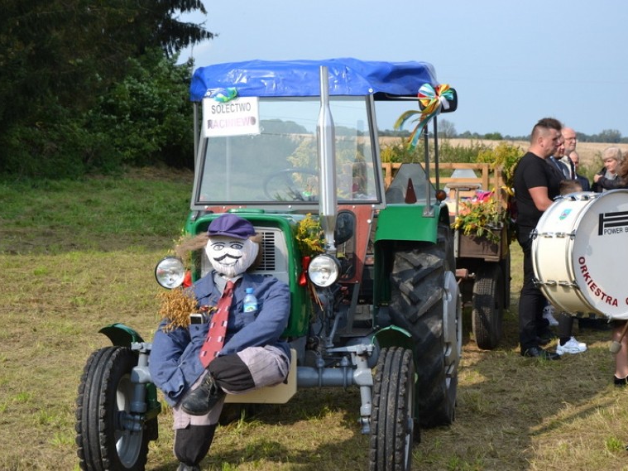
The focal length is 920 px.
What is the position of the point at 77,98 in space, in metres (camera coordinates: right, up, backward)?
(-5.51, 3.20, -21.48)

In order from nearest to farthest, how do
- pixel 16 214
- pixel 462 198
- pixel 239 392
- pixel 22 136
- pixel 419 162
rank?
pixel 239 392 → pixel 419 162 → pixel 462 198 → pixel 16 214 → pixel 22 136

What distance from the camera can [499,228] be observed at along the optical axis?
7797mm

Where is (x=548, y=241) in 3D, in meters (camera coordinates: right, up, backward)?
(1.23, -0.03, -4.81)

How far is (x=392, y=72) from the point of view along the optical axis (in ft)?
18.4

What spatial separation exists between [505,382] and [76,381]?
10.2 feet

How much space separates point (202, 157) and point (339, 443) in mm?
1933

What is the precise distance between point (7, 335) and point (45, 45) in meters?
12.3

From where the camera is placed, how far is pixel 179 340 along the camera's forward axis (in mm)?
4478

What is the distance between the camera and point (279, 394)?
14.3 ft

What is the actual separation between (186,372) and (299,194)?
1.73 meters

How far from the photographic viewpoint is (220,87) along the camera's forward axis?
223 inches

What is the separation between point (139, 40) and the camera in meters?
27.5

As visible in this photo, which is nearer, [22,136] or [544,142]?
[544,142]

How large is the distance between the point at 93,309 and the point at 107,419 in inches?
203

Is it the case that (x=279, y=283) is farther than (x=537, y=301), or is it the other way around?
(x=537, y=301)

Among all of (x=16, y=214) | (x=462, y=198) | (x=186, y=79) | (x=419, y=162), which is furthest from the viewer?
(x=186, y=79)

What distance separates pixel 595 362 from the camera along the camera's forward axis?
290 inches

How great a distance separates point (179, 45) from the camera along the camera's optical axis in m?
31.0

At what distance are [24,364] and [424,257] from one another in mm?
3383

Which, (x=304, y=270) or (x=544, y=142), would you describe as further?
(x=544, y=142)

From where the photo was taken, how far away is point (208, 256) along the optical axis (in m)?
4.58

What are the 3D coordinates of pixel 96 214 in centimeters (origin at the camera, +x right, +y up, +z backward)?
(-383, 36, -1623)
